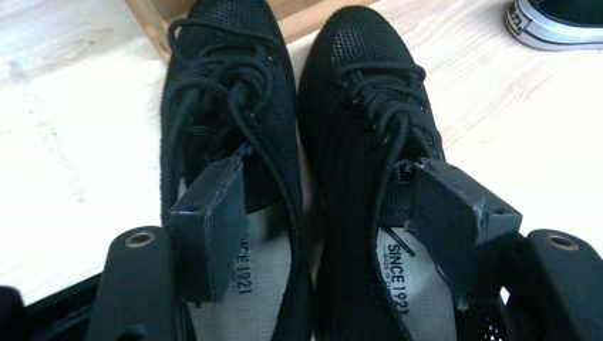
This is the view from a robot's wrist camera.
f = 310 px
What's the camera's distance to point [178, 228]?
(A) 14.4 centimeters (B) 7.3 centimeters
(B) 7.3 centimeters
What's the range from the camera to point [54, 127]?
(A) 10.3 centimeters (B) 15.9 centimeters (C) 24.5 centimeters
(C) 24.5 centimeters
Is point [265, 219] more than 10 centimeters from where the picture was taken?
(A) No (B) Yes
(B) Yes
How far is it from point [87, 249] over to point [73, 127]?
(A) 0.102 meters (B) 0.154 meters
(A) 0.102 meters
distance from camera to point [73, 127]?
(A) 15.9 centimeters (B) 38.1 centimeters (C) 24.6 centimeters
(C) 24.6 centimeters
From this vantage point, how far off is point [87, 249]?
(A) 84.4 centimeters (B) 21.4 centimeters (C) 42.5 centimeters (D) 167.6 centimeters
(B) 21.4 centimeters
